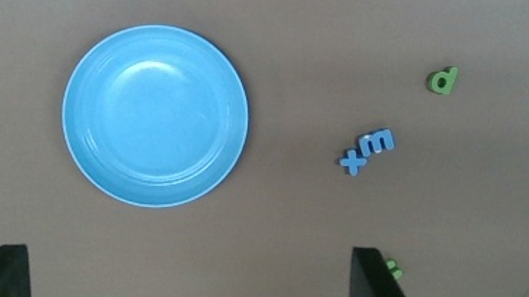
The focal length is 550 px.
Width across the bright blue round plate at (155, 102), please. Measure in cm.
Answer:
Close to 19.7cm.
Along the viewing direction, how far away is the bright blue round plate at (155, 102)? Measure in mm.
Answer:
The camera is 605mm from the bright blue round plate at (155, 102).
